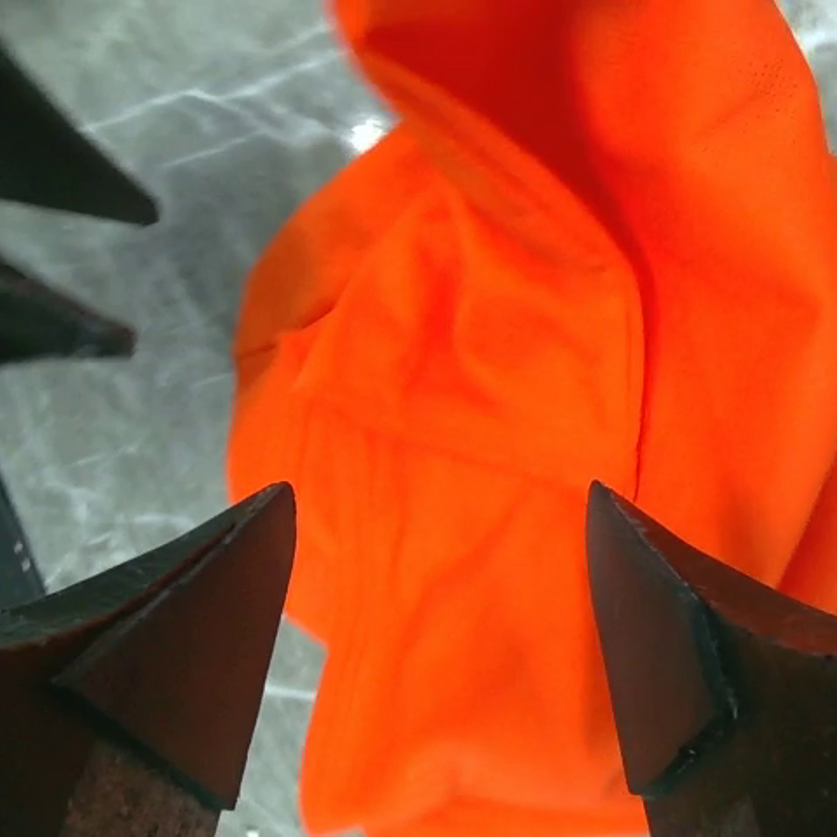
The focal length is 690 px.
**Question:** I need the approach-axis distance from the fingertips to the orange fabric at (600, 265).
**Answer:** 0.081 m.

**Question:** how much do we shift the wrist sideways to center the fingers on the orange fabric
**Answer:** Right: 0.045 m.

